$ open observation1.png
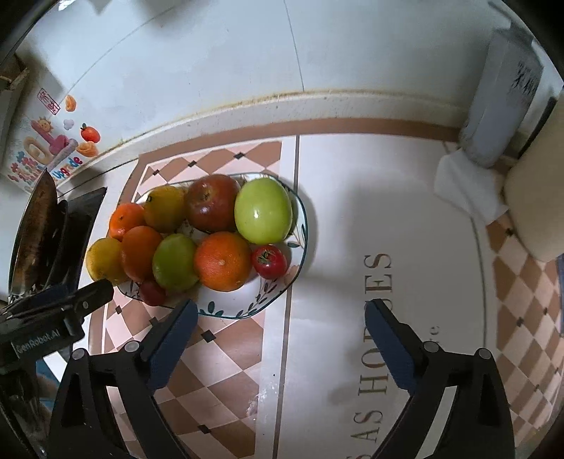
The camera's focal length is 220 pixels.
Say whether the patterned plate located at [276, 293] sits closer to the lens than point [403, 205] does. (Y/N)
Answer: Y
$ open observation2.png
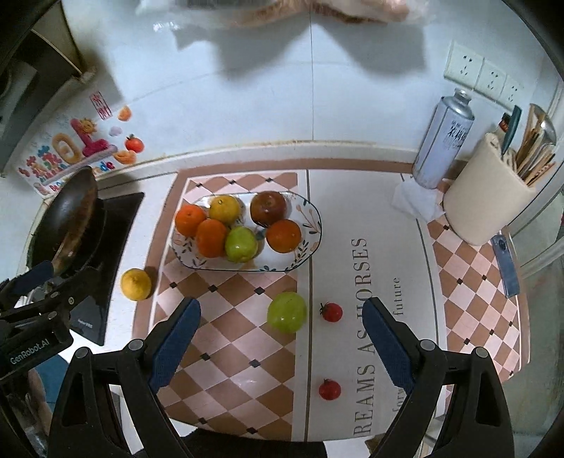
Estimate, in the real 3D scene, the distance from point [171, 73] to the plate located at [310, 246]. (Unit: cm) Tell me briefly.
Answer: Straight line: 42 cm.
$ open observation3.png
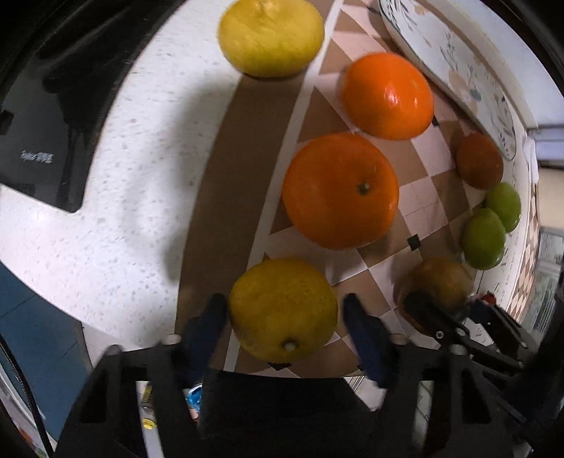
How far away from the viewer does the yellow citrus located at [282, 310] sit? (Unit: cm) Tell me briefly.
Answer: The camera is 9 cm from the yellow citrus located at [282, 310].
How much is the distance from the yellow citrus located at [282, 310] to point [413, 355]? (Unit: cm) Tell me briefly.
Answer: Best guess: 6 cm.
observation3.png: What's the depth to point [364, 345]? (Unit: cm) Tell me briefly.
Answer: Close to 7 cm.
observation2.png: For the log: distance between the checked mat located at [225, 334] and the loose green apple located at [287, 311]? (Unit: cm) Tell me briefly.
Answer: About 12 cm, straight-line.
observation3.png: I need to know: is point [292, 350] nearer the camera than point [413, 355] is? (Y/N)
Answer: N
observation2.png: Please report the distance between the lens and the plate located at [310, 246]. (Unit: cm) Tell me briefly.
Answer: Somewhere near 36 cm.
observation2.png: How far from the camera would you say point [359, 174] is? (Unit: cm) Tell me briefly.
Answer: 45 cm from the camera.
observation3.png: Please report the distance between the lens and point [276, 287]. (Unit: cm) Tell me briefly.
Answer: About 9 cm from the camera.
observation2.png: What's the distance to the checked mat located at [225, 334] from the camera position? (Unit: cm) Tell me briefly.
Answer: About 32 cm.
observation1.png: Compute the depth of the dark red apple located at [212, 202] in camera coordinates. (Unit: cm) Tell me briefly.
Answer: Its depth is about 19 cm.
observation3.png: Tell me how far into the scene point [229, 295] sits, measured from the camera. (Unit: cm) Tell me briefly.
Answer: That's 11 cm.
